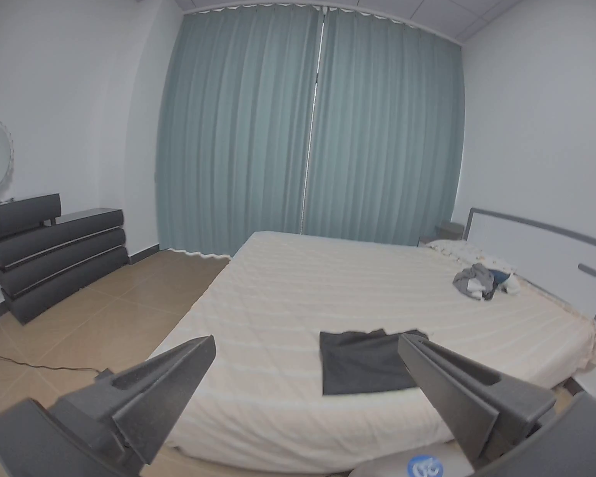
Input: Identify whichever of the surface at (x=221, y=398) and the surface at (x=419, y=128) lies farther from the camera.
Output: surface at (x=419, y=128)
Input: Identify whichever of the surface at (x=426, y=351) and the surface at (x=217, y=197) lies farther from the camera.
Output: surface at (x=217, y=197)
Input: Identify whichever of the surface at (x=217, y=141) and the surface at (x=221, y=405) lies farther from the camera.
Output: surface at (x=217, y=141)
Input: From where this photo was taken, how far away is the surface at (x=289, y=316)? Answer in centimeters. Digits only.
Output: 59.5
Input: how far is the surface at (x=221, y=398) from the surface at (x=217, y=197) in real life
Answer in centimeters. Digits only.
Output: 188.1
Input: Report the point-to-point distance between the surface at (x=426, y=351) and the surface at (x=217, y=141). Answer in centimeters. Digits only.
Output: 215.1
